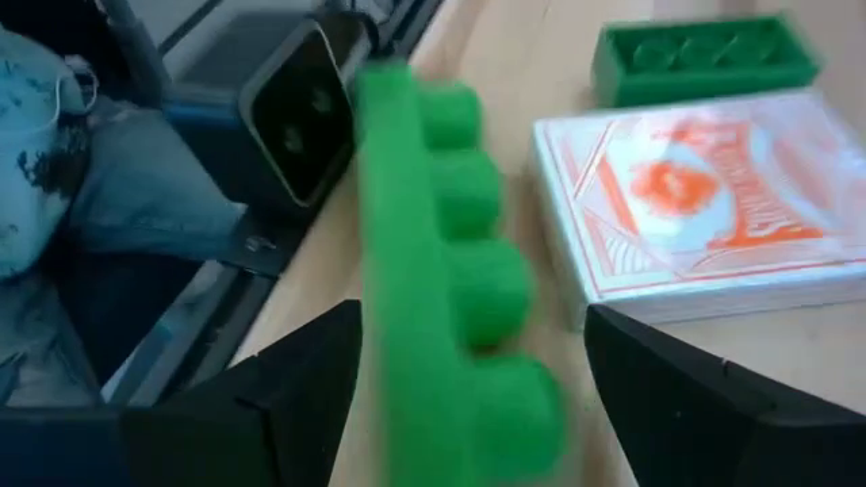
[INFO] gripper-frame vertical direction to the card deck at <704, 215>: Up.
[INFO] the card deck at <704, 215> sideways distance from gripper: Right: 6.4 cm.
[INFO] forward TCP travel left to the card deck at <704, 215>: 2.0 cm.
